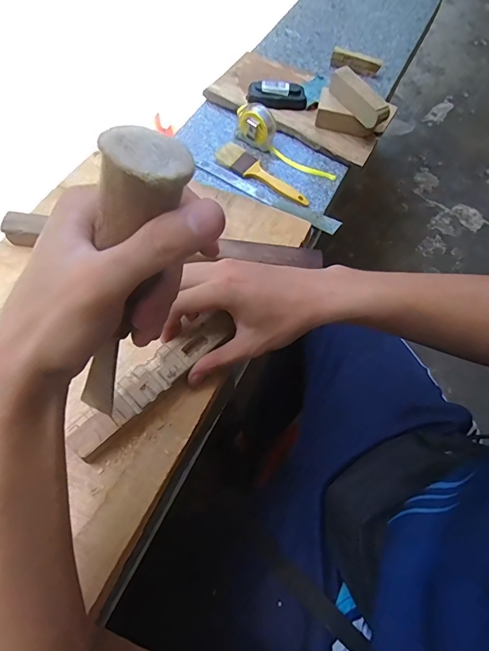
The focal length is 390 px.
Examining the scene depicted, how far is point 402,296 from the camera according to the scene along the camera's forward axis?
318 millimetres

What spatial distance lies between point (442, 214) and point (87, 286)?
1.59 m

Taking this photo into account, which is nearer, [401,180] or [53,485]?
[53,485]

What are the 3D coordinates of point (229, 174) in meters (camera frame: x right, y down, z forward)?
(-0.024, -0.247, 0.638)

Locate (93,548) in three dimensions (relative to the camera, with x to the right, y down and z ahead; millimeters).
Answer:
(-109, 160, 280)

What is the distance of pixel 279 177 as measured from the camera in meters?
0.64

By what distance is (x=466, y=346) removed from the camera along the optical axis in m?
0.35

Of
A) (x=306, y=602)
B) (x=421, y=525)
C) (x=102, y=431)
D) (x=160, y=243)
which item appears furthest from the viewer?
(x=306, y=602)

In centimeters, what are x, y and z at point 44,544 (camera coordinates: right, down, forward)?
(-9.6, 10.5, 18.7)

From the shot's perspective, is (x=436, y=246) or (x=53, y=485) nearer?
(x=53, y=485)

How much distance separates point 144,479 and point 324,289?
20.7 centimetres

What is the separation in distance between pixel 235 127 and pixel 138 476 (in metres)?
0.61

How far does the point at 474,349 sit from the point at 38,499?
348 mm

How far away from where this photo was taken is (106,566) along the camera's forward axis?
0.900 feet

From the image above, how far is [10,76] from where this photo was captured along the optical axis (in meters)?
1.97

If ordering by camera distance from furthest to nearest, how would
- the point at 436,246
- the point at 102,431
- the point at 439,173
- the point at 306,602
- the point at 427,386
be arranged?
the point at 439,173 → the point at 436,246 → the point at 427,386 → the point at 306,602 → the point at 102,431

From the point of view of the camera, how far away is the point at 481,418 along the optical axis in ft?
3.72

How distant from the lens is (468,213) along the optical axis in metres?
1.48

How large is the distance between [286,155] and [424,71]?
1703 mm

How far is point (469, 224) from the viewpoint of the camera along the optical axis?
1.46m

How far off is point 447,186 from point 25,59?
2158 mm

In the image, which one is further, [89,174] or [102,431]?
[89,174]

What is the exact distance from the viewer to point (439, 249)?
54.67 inches
